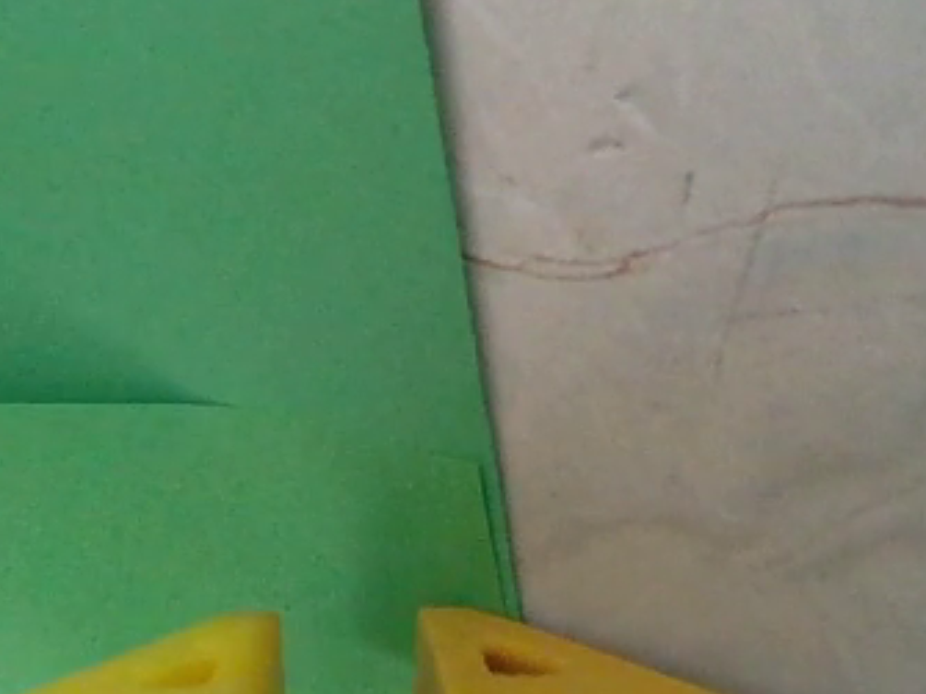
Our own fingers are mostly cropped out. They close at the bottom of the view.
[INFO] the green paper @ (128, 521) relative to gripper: Left 0.9 in, up 0.1 in and forward 0.7 in.
